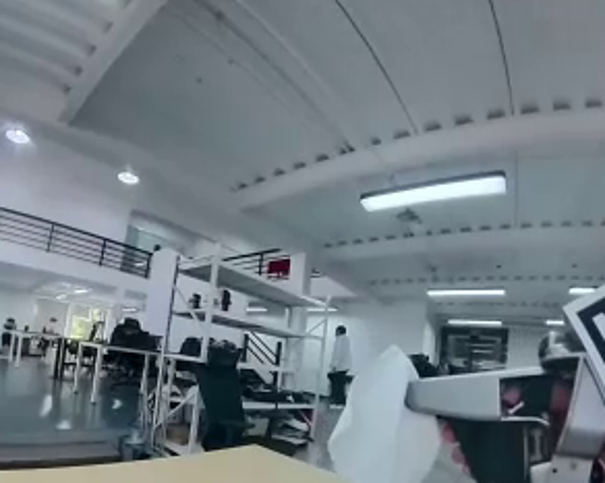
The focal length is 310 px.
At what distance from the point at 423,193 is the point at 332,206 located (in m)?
1.216

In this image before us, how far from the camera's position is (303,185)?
304.0cm

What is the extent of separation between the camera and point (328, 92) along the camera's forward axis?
7.142ft

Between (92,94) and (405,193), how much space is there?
8.147 ft

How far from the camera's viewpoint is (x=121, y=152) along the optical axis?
239.5 centimetres

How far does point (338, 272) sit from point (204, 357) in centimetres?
323.9

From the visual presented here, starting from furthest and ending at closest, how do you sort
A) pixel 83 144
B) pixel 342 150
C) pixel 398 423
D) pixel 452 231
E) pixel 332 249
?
pixel 332 249
pixel 452 231
pixel 342 150
pixel 83 144
pixel 398 423

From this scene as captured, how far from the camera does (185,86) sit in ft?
6.992

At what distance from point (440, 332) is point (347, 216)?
2991 millimetres

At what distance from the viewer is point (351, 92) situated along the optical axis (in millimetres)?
2243

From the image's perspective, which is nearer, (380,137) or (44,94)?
(44,94)

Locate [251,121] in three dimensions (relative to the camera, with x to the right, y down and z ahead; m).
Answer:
(-0.356, -0.943, 2.510)

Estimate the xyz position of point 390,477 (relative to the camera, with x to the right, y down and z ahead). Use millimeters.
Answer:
(78, 168, 196)

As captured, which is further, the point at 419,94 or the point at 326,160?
the point at 326,160

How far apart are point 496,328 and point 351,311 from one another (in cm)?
248.8

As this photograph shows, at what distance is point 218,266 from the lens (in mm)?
2538

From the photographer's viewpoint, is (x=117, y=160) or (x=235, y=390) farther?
(x=117, y=160)

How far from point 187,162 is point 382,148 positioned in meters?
1.710

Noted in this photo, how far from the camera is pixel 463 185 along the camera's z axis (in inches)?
97.37

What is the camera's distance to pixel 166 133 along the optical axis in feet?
8.415

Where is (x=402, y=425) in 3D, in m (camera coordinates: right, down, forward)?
(0.085, 0.133, 0.217)

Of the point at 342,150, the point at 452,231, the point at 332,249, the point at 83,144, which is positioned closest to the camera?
the point at 83,144

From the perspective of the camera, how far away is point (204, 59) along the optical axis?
1.943 meters
